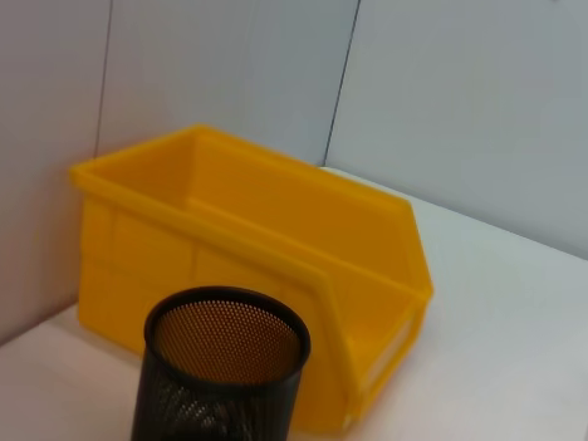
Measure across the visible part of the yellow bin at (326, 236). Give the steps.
Actual size ≈ 23.7 cm
Opposite edges: (83, 216), (414, 338)
Size in pixels = √((414 - 83)² + (338 - 216)²) = 353 px
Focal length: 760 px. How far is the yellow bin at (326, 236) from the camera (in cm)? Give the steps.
Distance from the camera = focal length · actual size / size in pixels = 760 · 23.7 / 353 = 51.0 cm
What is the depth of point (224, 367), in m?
0.427
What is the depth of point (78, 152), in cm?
50.7
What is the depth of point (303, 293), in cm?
43.0
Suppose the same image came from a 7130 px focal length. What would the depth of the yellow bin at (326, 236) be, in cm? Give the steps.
Distance from the camera = focal length · actual size / size in pixels = 7130 · 23.7 / 353 = 478.7 cm
